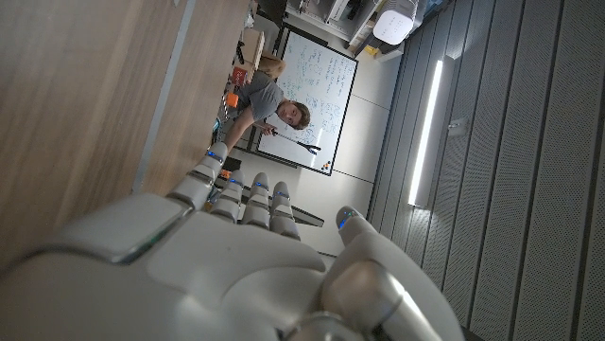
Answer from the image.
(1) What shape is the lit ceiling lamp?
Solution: A long, thin bar
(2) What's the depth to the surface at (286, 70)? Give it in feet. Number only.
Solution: 6.9
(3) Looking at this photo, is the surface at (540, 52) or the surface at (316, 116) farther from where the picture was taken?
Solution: surface at (316, 116)
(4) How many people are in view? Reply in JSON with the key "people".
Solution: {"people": 1}
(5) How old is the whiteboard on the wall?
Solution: The photo doesn't show how old the whiteboard is.
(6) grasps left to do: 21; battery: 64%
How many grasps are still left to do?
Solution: There are 21 grasps left to do.
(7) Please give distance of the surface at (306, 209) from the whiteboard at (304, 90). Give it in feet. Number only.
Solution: 3.9
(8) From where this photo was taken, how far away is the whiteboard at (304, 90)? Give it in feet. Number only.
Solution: 7.0
